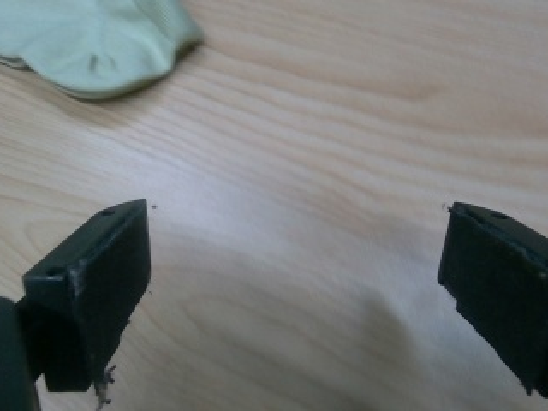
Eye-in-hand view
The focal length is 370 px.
Is the surface at column 499, row 221 further back in the scene than the surface at column 279, row 389? (Y/N) N
What's the distance between the surface at column 499, row 221 and the surface at column 379, row 213? Tell me briefly. Close to 5.5 cm.
Depth reading at the surface at column 379, row 213? Answer in a sentence. It's about 13.7 cm away.
I want to know how far the surface at column 393, row 307 is from the camera. Tell me briefly. Depth: 12.0 cm.
distance from camera to the surface at column 415, row 279? Tell me briefly. Maybe 12.4 cm.
